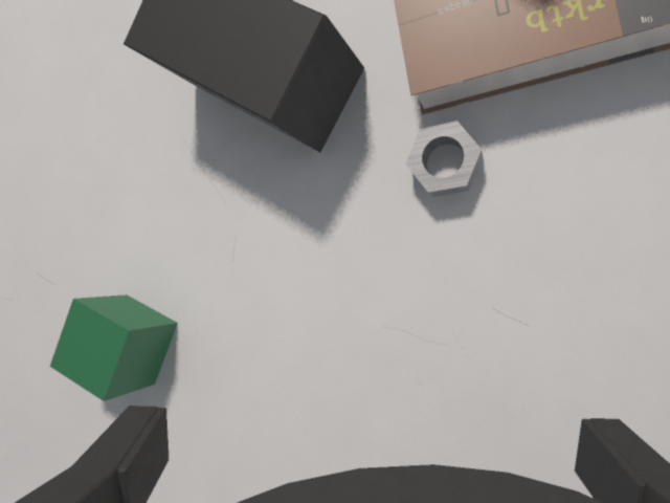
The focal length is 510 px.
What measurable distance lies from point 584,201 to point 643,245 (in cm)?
2.6

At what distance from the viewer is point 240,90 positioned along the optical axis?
18.6cm

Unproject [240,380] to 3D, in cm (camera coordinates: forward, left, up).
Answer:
(24.0, 4.5, -6.1)

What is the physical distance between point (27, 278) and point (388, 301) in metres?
0.21

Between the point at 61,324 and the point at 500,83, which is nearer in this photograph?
the point at 500,83

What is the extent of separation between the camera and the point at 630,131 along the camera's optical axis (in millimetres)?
190

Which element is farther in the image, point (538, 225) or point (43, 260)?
point (43, 260)

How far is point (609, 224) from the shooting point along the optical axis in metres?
0.19

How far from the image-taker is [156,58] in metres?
0.20

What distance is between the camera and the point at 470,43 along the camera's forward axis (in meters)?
0.18

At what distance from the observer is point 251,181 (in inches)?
9.50

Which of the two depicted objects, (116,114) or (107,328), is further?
(116,114)

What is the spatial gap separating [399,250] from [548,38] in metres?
0.10

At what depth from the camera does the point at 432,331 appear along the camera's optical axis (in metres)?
0.21

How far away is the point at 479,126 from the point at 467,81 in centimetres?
2.3

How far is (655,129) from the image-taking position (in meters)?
0.19

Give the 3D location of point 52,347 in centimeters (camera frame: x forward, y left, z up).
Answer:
(27.9, 15.5, -5.3)
